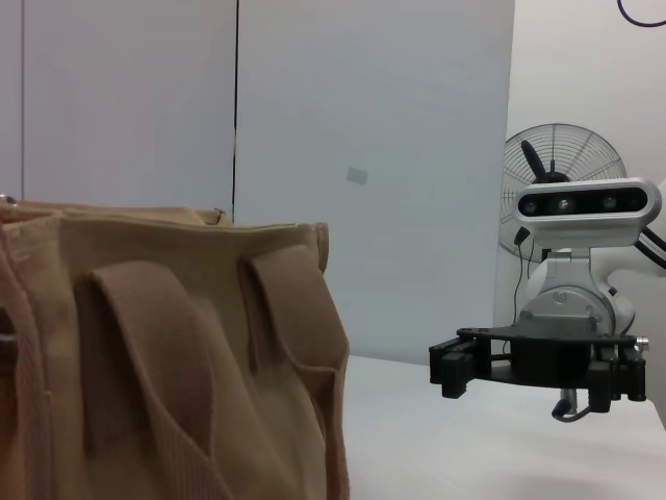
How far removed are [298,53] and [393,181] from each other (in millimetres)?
240

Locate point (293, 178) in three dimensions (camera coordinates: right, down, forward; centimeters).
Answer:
(-4.8, -11.2, 95.3)

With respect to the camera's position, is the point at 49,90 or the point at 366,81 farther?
the point at 366,81

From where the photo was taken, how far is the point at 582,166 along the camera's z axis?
235.5 cm

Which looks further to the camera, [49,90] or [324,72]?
[324,72]

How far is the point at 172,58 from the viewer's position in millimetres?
817

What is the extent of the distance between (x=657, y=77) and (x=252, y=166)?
72.78 inches

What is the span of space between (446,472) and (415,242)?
403mm

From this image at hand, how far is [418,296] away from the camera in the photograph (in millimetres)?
900

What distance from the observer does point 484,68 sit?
2.769 ft

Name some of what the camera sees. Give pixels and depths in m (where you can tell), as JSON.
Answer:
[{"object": "bag", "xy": [157, 366]}, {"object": "fan", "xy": [562, 167], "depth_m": 2.378}]

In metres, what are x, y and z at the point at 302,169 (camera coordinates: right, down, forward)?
(-0.036, -0.125, 0.948)

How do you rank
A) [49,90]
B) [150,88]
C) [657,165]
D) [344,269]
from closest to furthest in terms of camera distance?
1. [49,90]
2. [150,88]
3. [344,269]
4. [657,165]

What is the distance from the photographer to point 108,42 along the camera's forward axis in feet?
2.299

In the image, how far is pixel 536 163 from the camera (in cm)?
238.8

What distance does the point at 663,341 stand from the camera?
2.085m

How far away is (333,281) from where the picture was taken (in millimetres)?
942

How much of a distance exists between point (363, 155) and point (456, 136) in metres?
0.133
